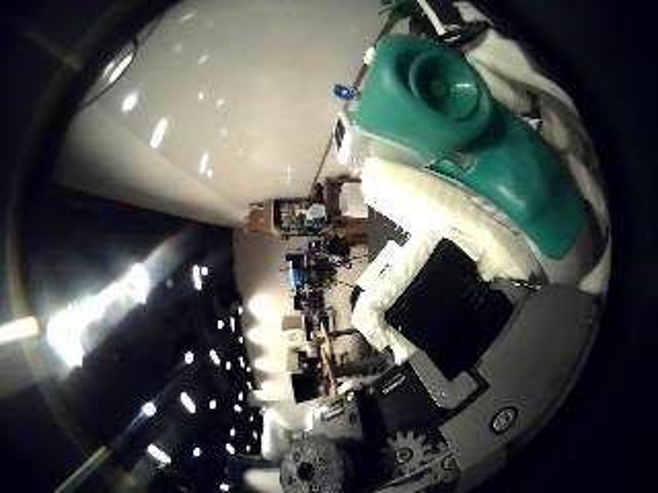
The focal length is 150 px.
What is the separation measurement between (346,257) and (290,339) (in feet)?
14.625

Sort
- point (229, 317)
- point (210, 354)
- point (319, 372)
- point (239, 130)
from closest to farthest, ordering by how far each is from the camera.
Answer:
1. point (239, 130)
2. point (319, 372)
3. point (210, 354)
4. point (229, 317)

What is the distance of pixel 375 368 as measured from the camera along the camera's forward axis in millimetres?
2097

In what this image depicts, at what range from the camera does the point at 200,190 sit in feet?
6.268

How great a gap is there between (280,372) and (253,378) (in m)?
1.312

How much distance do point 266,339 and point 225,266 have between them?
321.4 cm

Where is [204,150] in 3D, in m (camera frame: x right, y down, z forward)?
(-0.931, -0.704, 0.886)

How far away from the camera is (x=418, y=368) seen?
14.89 inches

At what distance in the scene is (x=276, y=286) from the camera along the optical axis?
549.8 cm

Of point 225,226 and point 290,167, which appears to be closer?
point 290,167

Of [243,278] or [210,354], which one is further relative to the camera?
[243,278]

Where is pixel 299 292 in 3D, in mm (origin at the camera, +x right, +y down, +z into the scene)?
(-990, 1781, 5461)

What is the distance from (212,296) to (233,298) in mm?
1261

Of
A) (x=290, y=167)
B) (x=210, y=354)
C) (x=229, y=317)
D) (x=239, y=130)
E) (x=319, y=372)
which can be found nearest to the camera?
(x=239, y=130)

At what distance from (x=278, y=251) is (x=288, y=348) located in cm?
378.6

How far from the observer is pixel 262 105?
2.038ft

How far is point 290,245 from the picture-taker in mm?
5591

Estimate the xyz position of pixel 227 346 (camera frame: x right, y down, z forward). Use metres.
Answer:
(-3.442, 3.570, 4.214)

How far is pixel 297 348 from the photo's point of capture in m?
5.227

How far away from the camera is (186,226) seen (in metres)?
3.194

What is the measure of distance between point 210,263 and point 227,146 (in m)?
4.538

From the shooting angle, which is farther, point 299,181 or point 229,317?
point 229,317

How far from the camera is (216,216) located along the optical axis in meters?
3.481
